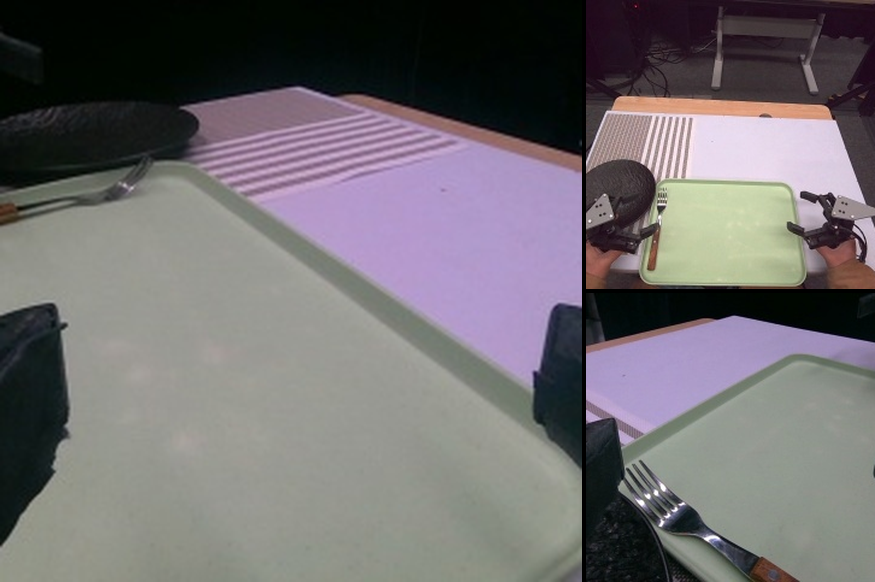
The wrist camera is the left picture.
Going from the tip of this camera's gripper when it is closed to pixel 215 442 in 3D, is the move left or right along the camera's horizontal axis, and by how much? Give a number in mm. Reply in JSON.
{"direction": "left", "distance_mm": 29}

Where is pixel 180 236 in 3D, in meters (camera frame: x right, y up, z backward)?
(-0.071, 0.035, -0.333)

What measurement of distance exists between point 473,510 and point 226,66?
2.551ft

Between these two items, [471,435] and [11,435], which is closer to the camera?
[11,435]

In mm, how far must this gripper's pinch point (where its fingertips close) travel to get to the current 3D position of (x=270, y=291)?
166

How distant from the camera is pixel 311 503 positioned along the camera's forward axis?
172mm

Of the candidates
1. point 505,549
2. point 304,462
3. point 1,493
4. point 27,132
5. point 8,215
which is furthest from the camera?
point 27,132

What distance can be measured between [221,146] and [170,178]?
3.85 inches

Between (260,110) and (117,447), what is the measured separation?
19.78 inches

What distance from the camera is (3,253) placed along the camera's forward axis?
315 millimetres

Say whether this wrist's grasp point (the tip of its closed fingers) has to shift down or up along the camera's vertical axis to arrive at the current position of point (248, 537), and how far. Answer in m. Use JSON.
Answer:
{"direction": "down", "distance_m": 0.069}

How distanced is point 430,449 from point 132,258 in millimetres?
201

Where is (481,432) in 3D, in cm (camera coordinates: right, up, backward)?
(7.0, -5.2, -19.9)

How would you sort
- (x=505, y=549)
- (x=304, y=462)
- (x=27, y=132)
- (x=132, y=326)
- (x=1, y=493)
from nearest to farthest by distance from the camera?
(x=1, y=493), (x=505, y=549), (x=304, y=462), (x=132, y=326), (x=27, y=132)

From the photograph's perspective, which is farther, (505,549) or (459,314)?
(459,314)

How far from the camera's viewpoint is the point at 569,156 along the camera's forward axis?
0.47 metres

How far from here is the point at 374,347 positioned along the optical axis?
23.9 centimetres

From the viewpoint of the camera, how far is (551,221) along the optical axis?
35.9cm

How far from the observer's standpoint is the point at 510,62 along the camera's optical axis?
1.46 metres

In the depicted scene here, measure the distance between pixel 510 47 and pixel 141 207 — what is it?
1.40 m

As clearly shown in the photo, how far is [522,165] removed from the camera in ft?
1.47

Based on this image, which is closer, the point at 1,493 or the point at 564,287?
the point at 1,493

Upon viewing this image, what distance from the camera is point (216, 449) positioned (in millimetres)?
189

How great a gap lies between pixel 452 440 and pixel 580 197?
0.906ft

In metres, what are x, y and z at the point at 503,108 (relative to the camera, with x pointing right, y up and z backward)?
(0.595, 0.516, -1.522)

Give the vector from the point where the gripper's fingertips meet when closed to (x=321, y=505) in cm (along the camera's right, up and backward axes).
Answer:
(0.8, -6.3, -5.9)

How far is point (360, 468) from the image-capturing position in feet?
0.60
